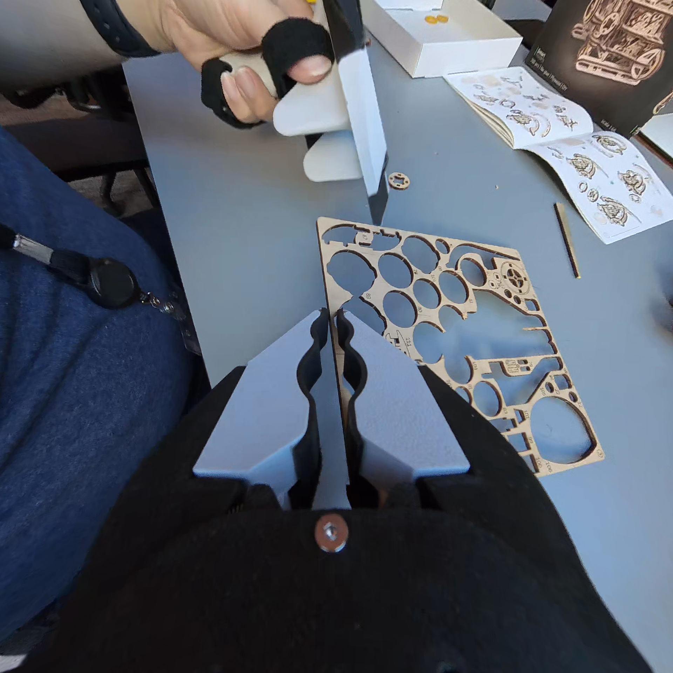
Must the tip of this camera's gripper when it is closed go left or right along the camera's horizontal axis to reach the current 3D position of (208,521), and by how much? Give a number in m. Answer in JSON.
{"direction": "left", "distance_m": 0.024}

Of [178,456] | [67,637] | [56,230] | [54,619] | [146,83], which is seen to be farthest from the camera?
[146,83]

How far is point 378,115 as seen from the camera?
150mm

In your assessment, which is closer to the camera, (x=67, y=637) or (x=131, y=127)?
(x=67, y=637)

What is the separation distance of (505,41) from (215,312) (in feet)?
1.69

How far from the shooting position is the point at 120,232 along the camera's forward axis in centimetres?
22.2

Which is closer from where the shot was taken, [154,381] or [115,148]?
[154,381]

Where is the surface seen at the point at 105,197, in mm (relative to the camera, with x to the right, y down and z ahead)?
(-876, -527, 1071)

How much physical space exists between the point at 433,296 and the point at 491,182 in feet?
0.57

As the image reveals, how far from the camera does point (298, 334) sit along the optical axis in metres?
0.11

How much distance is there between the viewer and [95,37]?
0.665 feet

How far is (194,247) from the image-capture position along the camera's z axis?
21.8 cm

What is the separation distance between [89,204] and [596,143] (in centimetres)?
52.0

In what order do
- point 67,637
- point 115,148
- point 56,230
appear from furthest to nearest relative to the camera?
point 115,148 > point 56,230 > point 67,637

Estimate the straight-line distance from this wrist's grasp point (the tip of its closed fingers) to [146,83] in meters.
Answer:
0.34

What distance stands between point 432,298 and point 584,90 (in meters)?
0.42

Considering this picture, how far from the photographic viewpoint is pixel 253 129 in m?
0.28

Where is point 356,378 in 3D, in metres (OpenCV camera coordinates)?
(0.007, 0.015, 0.101)

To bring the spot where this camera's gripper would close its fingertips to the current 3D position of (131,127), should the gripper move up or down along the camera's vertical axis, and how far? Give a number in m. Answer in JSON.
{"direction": "up", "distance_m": 0.269}

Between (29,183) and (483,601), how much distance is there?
0.910 feet

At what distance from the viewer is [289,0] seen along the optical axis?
0.526 feet

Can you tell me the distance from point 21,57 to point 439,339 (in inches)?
15.06

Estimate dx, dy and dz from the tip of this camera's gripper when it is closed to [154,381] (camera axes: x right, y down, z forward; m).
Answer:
(-0.128, 0.046, 0.048)

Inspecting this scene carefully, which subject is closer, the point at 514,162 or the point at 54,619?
the point at 54,619

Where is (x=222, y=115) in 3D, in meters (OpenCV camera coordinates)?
(-0.084, -0.161, 0.206)

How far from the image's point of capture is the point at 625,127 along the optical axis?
355 mm

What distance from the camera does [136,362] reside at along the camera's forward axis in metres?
0.19
